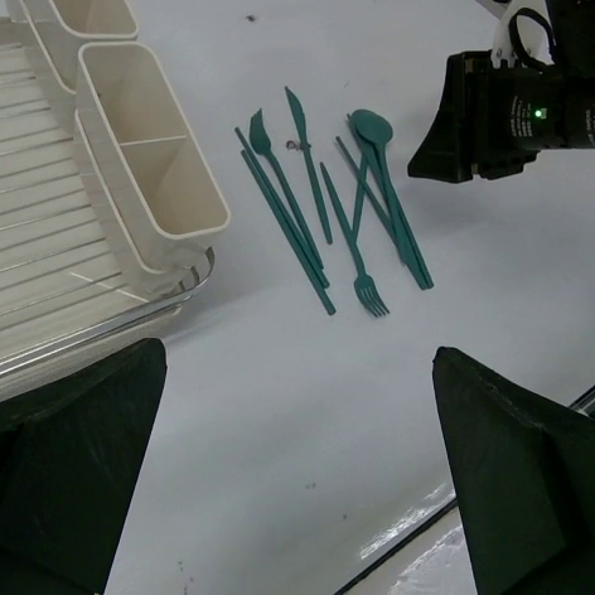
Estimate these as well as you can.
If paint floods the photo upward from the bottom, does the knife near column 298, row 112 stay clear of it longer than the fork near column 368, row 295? yes
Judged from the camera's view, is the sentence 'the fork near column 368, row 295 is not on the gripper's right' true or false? false
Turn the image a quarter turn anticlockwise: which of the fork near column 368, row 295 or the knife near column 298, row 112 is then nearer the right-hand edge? the fork
